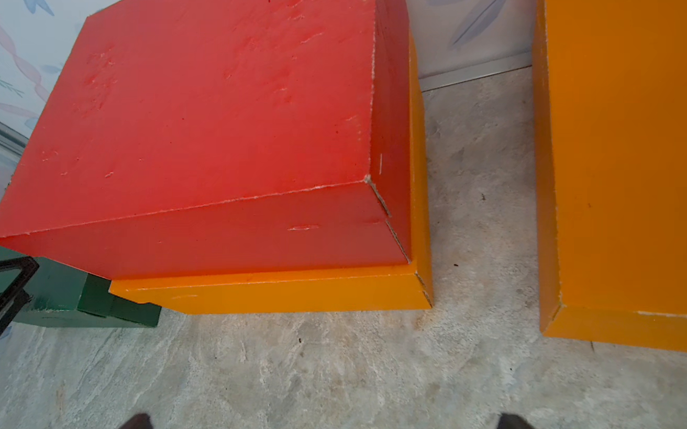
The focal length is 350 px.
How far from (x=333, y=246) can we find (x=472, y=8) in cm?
34.3

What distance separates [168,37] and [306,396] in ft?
1.14

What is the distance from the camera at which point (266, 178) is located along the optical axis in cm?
19.1

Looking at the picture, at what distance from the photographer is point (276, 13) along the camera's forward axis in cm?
25.3

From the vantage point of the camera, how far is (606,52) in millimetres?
280

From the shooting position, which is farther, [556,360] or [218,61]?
[556,360]

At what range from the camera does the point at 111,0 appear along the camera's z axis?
44.8cm

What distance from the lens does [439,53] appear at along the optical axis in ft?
1.58

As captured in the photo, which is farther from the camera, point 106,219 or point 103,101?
point 103,101

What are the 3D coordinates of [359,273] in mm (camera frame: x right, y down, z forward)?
(12, 45, 281)

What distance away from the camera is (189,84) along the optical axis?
0.26m

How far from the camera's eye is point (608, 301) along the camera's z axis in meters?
0.21

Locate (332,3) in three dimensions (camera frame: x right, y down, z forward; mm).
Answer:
(-8, -126, 232)

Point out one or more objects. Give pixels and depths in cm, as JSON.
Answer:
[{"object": "table", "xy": [342, 381], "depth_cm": 36.4}]

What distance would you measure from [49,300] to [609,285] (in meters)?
0.56

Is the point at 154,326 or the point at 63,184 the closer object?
the point at 63,184

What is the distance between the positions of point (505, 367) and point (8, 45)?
0.76 metres

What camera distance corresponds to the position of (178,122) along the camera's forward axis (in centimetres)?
24.6
